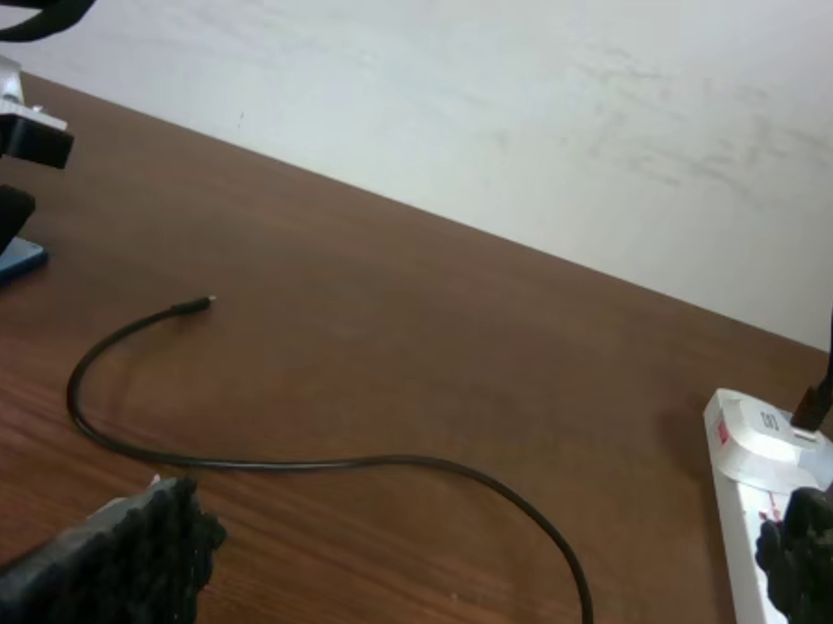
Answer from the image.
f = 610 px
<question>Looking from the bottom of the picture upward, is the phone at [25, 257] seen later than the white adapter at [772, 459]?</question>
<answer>yes</answer>
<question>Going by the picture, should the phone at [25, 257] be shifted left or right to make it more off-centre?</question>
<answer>left</answer>
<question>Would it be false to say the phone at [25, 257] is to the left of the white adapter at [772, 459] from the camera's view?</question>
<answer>no</answer>
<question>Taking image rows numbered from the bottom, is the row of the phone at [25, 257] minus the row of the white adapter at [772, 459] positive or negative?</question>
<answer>positive</answer>
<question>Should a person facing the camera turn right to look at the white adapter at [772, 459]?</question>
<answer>no</answer>
